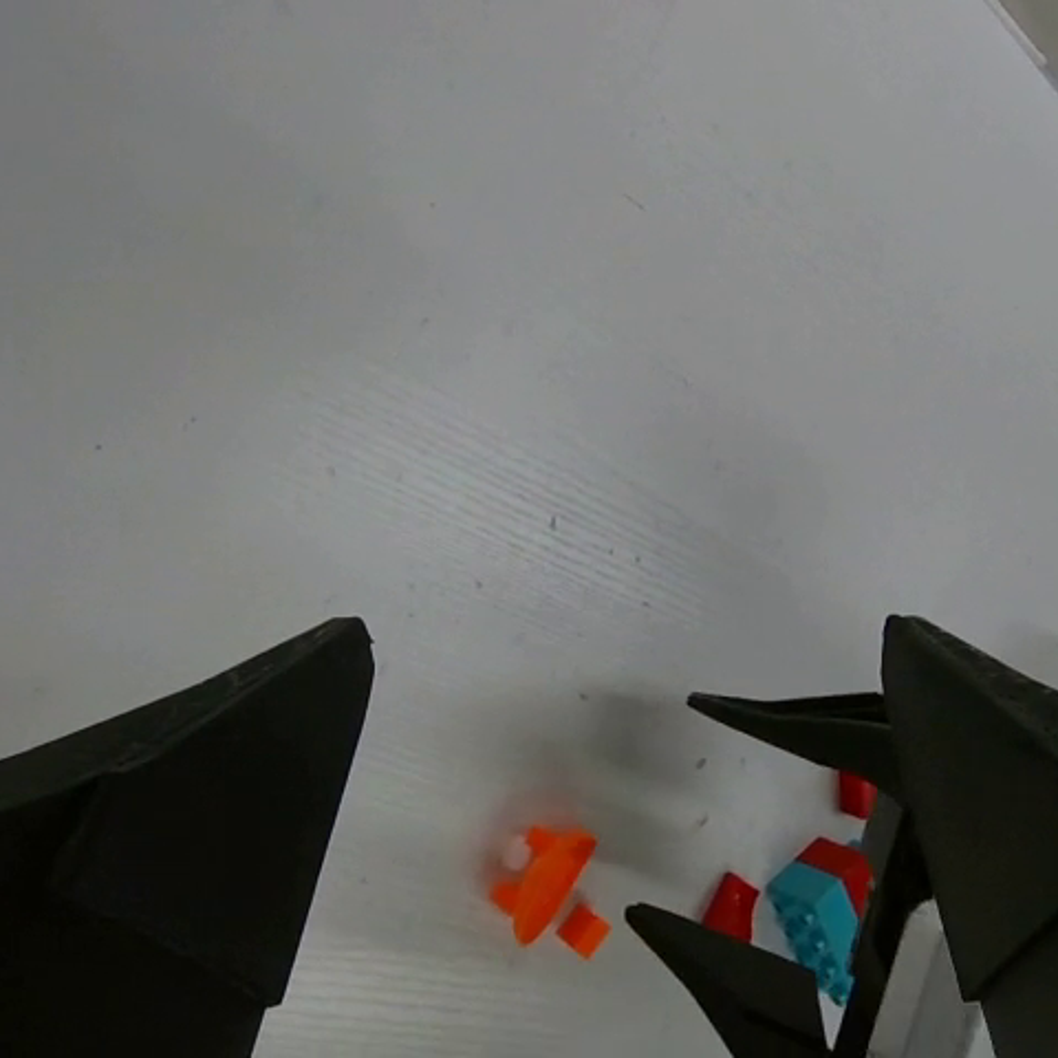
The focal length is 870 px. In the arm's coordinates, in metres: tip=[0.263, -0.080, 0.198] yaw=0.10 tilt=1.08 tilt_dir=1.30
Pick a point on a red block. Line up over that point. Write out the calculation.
Red block: pixel (832, 858)
Going straight down, the gripper lands at: (340, 620)
Gap right in the picture ≈ 0.228 m
Gap up in the picture ≈ -0.118 m
Picture right, in the arm's axes = (cos(yaw), sin(yaw)) = (cos(0.10), sin(0.10)) = (0.995, 0.100)
Picture up, in the arm's axes = (-sin(yaw), cos(yaw)) = (-0.100, 0.995)
Move = gap right * picture right + gap up * picture up = 0.228 * (0.995, 0.100) + (-0.118) * (-0.100, 0.995) = (0.239, -0.095) m
New position = tip + move = (0.263, -0.080) + (0.239, -0.095) = (0.502, -0.175) m
Length of the move = sqrt(0.239^2 + (-0.095)^2) = 0.257 m
Lined up before moving (within 0.02 m)? 0.257 >= 0.02, so no
